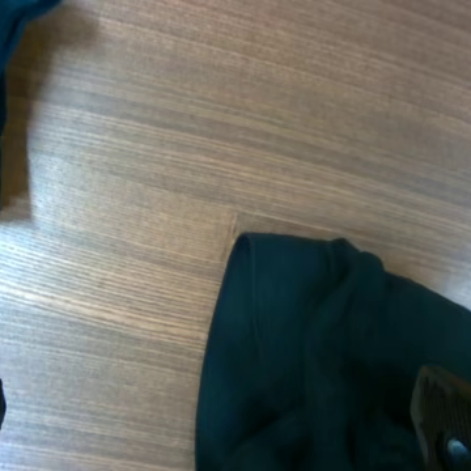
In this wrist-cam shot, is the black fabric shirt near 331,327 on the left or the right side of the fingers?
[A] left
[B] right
[B] right
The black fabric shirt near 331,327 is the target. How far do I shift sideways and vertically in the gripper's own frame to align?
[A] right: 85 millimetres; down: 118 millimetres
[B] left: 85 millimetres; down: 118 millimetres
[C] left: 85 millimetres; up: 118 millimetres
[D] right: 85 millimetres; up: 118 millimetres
[A] right: 85 millimetres; down: 118 millimetres
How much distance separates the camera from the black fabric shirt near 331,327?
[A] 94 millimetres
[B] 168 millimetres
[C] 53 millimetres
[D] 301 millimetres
[D] 301 millimetres
